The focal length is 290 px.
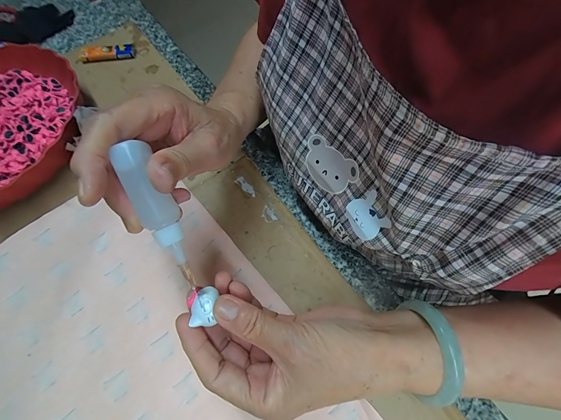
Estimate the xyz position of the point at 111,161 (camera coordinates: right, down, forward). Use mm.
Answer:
(-89, -26, 152)

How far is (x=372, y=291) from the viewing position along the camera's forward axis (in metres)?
0.28

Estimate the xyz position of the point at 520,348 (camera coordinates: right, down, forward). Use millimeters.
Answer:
(157, 90, 188)

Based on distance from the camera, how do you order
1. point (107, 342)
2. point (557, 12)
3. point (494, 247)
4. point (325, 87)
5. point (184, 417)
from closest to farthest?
point (557, 12), point (494, 247), point (325, 87), point (184, 417), point (107, 342)

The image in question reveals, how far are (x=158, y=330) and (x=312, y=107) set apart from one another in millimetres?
239

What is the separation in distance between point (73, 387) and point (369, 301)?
27.3 cm

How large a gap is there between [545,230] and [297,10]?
0.20 metres

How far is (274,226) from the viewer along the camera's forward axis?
0.996 ft

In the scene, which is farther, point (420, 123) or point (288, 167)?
point (288, 167)

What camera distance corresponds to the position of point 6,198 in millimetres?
297

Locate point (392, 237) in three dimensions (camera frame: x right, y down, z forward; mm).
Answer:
(77, 19, 200)

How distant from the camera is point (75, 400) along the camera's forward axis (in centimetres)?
24.5

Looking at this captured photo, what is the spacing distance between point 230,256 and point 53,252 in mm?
189

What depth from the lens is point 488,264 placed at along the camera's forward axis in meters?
0.16

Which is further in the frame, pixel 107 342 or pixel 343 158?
pixel 107 342

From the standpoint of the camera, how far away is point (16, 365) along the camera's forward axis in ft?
0.84

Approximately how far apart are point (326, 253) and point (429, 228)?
12.9 centimetres

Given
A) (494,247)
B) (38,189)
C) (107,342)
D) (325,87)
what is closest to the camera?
(494,247)

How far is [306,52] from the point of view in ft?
0.70

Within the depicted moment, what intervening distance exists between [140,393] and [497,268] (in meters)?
0.28

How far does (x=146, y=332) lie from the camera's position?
264 mm

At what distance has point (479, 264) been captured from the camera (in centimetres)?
16.8

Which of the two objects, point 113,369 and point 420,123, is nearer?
point 420,123
